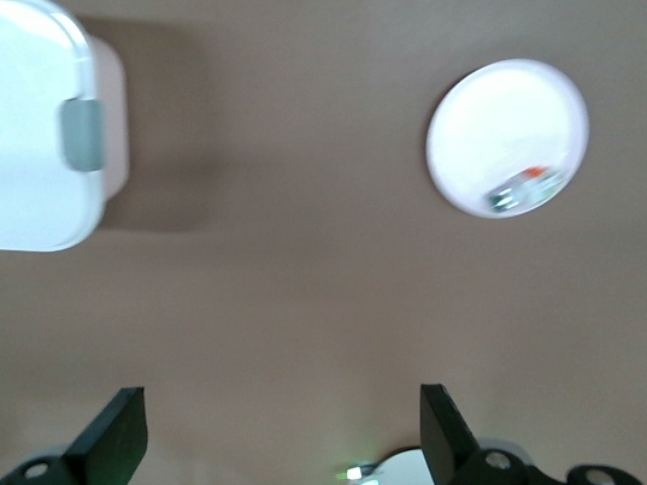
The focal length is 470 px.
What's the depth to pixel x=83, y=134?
Approximately 16.3 in.
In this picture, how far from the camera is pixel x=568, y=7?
Approximately 20.6 in.
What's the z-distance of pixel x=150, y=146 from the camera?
Approximately 22.6 in.
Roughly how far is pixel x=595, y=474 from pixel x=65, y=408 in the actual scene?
Approximately 30.7 in.
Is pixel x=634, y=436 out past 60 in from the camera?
No.
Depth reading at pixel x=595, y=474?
Approximately 3.9 in.
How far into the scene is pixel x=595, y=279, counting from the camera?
Approximately 24.7 in.
